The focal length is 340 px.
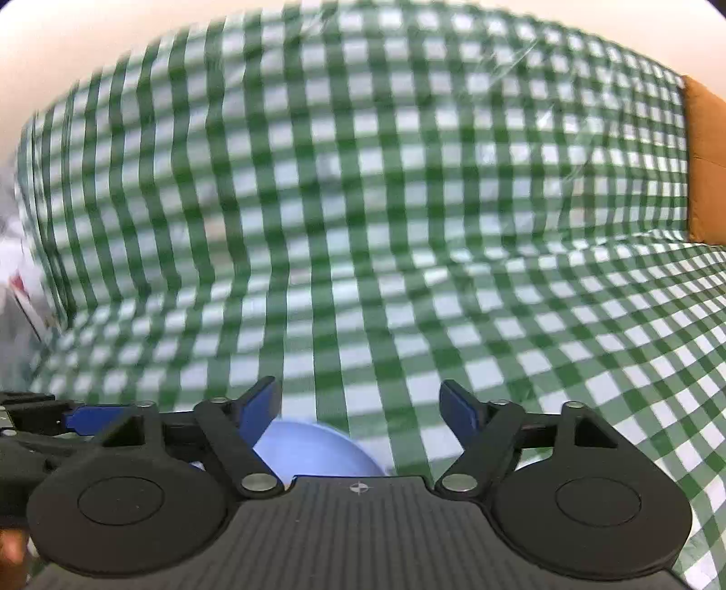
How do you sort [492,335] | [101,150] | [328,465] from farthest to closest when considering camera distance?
[101,150]
[492,335]
[328,465]

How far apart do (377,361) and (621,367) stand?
28.5 centimetres

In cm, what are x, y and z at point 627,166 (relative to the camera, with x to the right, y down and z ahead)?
(53.7, -27.5, 48.2)

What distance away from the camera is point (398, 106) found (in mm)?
439

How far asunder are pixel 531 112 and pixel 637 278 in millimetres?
333

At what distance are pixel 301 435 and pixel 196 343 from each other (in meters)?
0.217

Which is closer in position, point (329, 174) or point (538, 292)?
point (538, 292)

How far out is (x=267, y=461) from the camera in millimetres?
264

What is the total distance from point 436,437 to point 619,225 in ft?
1.926

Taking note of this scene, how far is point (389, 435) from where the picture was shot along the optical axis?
287 millimetres

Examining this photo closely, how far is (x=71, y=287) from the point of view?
46.0cm

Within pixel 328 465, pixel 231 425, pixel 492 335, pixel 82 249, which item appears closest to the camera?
pixel 231 425

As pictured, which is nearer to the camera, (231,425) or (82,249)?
(231,425)

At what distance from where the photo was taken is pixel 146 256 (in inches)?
18.78

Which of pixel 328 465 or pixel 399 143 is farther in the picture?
pixel 399 143

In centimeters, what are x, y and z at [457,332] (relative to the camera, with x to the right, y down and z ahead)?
(11.2, 3.3, 37.9)

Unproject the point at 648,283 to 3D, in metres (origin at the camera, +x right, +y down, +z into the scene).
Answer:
(0.487, -0.033, 0.418)

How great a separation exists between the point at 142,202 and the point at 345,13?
0.430 m

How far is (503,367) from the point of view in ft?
1.071

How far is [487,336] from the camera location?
366 mm

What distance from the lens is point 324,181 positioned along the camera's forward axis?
47.4 cm

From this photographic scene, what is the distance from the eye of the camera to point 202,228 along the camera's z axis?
478mm

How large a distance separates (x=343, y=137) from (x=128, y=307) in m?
0.450
